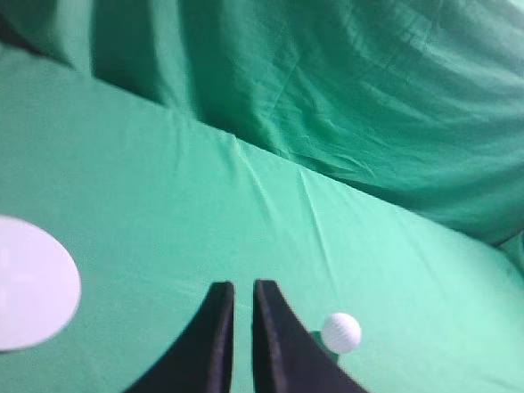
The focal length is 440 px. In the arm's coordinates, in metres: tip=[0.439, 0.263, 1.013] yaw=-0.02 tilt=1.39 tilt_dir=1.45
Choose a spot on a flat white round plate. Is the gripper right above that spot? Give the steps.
Flat white round plate: at (10, 282)
Where the gripper would land: below the picture
Offset right in the picture: about -0.090 m
Offset up in the picture: about 0.161 m
Picture right, in the arm's axes = (cos(yaw), sin(yaw)) = (cos(-0.02), sin(-0.02)) = (1.000, -0.020)
Picture up, in the arm's axes = (-sin(yaw), cos(yaw)) = (0.020, 1.000)
Move = offset right * picture right + offset up * picture up = -0.090 * (1.000, -0.020) + 0.161 * (0.020, 1.000) = (-0.087, 0.163) m
Target = tip + move = (0.439, 0.263) + (-0.087, 0.163) = (0.352, 0.426) m
Distance to move = sqrt((-0.087)^2 + 0.163^2) = 0.185 m
Lined up (within 0.02 m)? 0.185 >= 0.02, so no
